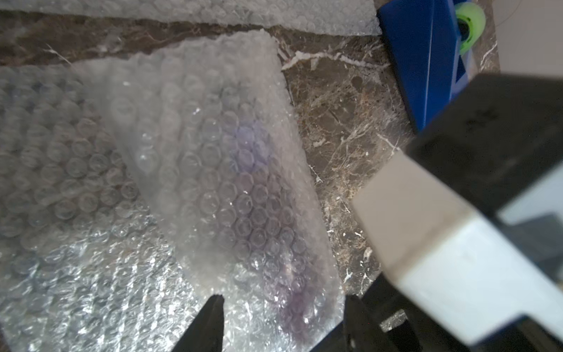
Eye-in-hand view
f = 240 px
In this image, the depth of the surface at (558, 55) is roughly 17.1 in.
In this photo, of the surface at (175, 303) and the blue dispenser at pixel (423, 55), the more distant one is the blue dispenser at pixel (423, 55).
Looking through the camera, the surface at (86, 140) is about 5.3 in away.
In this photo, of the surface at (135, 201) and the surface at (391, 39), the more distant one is the surface at (391, 39).
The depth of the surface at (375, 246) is 2.1 in.
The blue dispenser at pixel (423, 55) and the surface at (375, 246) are 10.6 in apart.
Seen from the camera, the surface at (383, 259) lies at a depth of 1.9 in.
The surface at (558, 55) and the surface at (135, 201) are 27.9 in apart.
